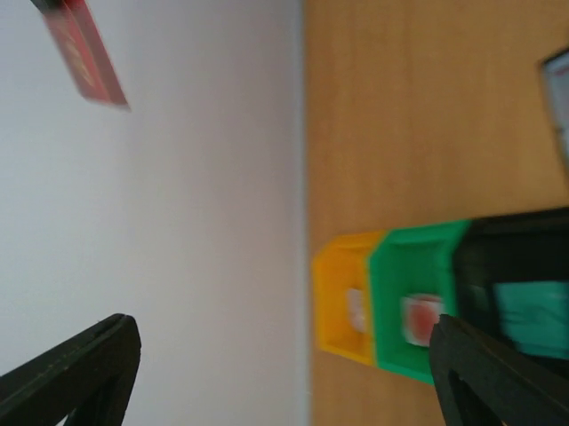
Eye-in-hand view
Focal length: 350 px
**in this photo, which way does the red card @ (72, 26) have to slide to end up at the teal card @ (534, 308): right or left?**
right

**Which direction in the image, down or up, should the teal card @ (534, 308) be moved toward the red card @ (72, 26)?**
up

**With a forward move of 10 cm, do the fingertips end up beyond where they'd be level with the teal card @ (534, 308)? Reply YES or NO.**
NO

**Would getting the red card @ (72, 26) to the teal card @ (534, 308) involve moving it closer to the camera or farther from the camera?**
farther

